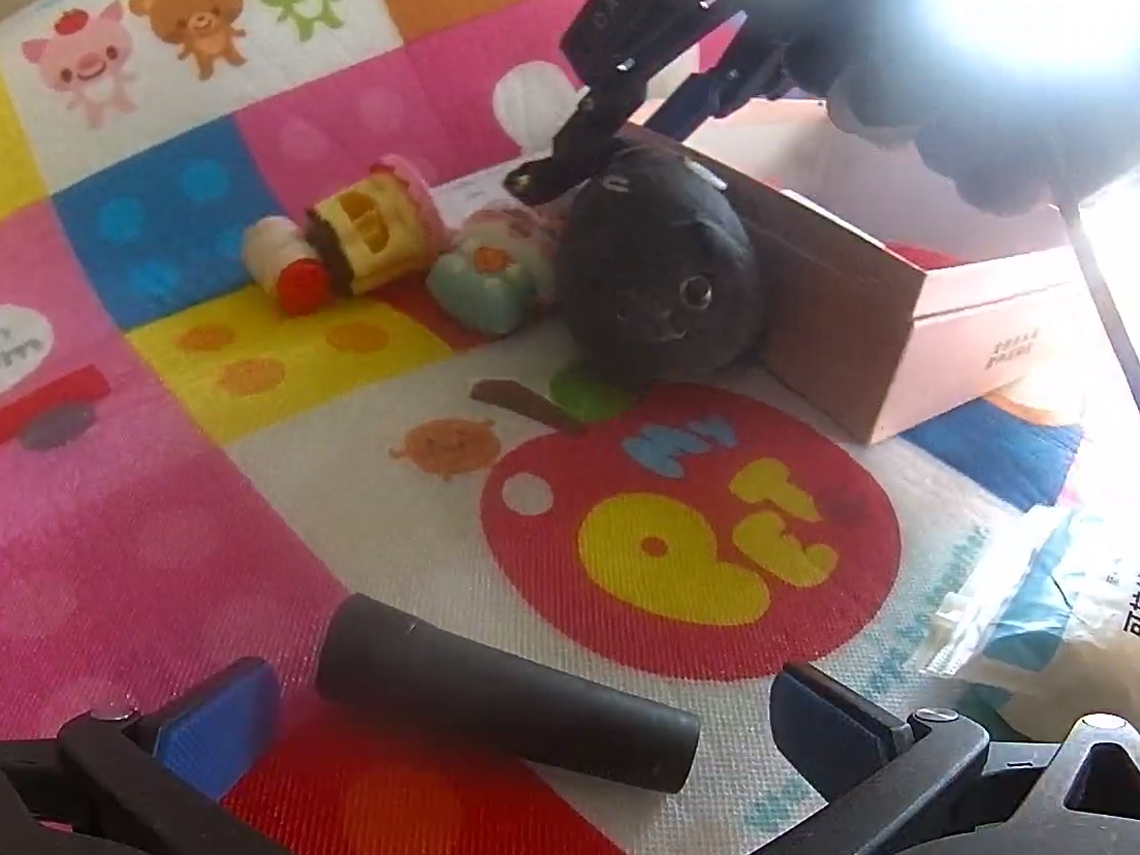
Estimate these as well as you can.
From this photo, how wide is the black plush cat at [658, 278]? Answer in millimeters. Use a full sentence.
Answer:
The width of the black plush cat at [658, 278] is 69 millimeters.
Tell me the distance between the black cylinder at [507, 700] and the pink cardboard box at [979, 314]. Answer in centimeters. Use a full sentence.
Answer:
The estimated distance from the pink cardboard box at [979, 314] to the black cylinder at [507, 700] is 22.6 centimeters.
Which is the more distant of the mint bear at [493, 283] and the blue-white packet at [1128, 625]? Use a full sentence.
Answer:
From the camera's viewpoint, the farther of the mint bear at [493, 283] and the blue-white packet at [1128, 625] is the mint bear.
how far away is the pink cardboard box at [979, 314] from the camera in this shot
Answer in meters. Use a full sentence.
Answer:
The depth of the pink cardboard box at [979, 314] is 0.247 meters.
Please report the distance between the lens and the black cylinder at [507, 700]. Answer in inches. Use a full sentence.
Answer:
In this image, the depth of the black cylinder at [507, 700] is roughly 5.6 inches.
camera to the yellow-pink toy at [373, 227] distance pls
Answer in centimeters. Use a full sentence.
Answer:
Looking through the camera, the yellow-pink toy at [373, 227] is about 30.5 centimeters away.
